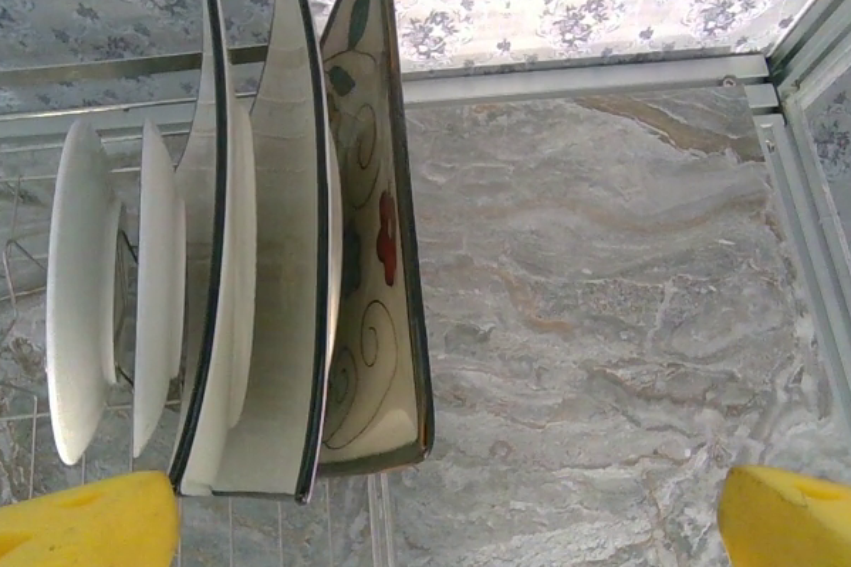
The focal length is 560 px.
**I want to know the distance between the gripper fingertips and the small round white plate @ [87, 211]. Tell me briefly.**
I estimate 230 mm.

